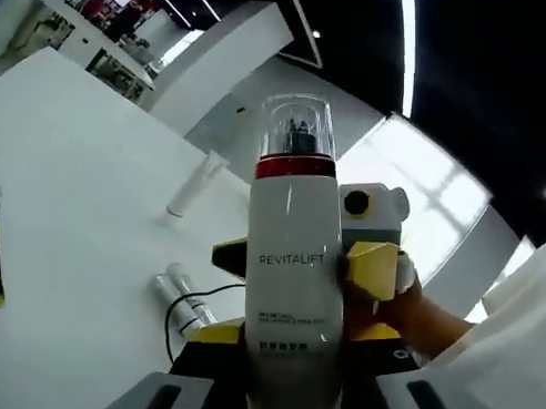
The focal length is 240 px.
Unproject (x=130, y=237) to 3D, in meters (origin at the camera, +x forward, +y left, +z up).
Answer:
(0.336, 0.239, -0.053)

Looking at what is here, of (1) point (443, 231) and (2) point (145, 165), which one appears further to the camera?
(1) point (443, 231)

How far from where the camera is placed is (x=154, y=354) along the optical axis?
8.11 inches

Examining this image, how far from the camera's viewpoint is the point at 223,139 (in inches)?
137.12

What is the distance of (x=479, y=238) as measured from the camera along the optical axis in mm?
1918

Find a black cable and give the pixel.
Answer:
[167, 319]

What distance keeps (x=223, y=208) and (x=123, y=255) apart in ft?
1.935

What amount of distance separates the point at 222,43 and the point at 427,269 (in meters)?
3.619

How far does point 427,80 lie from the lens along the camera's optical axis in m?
1.914

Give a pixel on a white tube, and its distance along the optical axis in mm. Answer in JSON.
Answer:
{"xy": [198, 185], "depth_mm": 452}

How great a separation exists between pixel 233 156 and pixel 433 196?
2.732 m

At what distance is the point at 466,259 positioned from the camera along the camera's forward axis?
1936mm

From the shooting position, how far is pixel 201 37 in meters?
2.539

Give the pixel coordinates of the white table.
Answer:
(58, 297)

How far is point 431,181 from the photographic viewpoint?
92.11 inches

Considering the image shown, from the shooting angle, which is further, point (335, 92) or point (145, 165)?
point (335, 92)

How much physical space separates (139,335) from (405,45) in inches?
89.65

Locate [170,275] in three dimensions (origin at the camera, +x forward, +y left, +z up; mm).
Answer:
(337, 165, -111)

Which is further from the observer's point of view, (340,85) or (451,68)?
(340,85)

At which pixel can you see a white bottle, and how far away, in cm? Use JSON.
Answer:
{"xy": [295, 330], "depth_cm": 7.7}

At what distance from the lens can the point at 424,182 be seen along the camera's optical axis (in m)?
2.373
